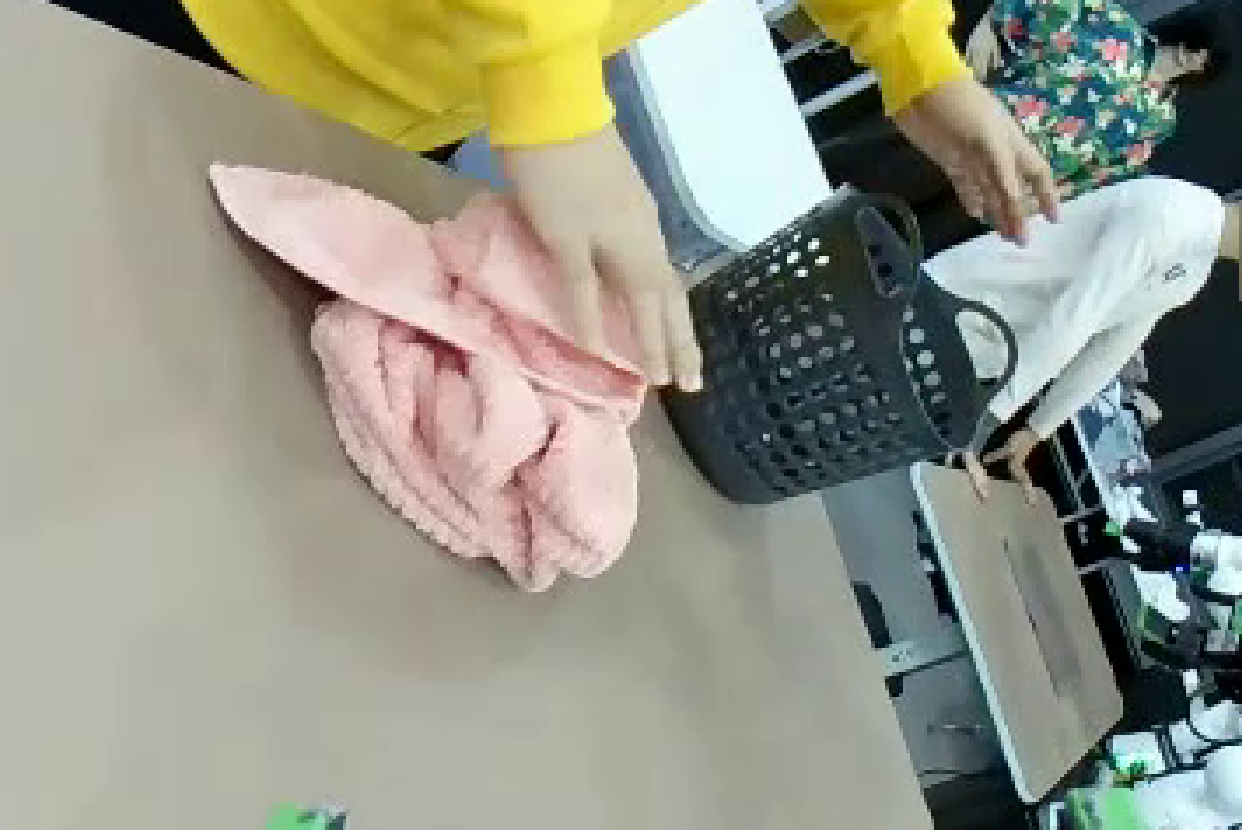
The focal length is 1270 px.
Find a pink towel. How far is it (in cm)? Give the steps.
Location: (477, 415)
Endpoints: (332, 408), (557, 294)
Apparent size = √((557 − 332)² + (408 − 294)²) = 252 px
True size ≈ 14.1 cm
Distance = focal length × true size ÷ apparent size = 1270 × 14.1 ÷ 252 = 71.1 cm
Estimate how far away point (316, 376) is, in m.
0.65
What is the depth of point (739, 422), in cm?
99.7
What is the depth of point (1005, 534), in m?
2.42
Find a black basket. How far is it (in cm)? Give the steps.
Location: (841, 372)
Endpoints: (756, 246), (898, 467)
Apparent size = √((898 − 756)² + (467 − 246)²) = 263 px
True size ≈ 20.6 cm
Distance = focal length × true size ÷ apparent size = 1270 × 20.6 ÷ 263 = 99.5 cm
